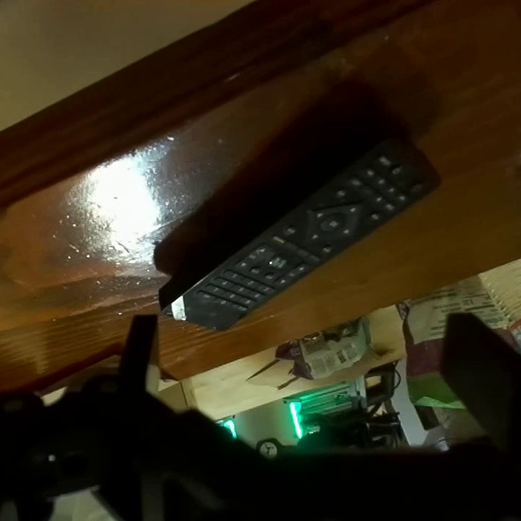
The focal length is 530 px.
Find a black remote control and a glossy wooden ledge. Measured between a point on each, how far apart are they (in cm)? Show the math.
Black remote control: pixel (295, 239), depth: about 27.6 cm
Glossy wooden ledge: pixel (42, 275), depth: about 30.0 cm
Offset in the image plane: about 14.0 cm
Depth offset = 30.0 - 27.6 = 2.4 cm
Straight-line distance = sqrt(offset in the image plane^2 + depth offset^2) = sqrt(14.0^2 + 2.4^2) = 14.2 cm
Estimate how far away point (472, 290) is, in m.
0.51
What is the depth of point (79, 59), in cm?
47.5
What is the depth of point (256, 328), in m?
0.40
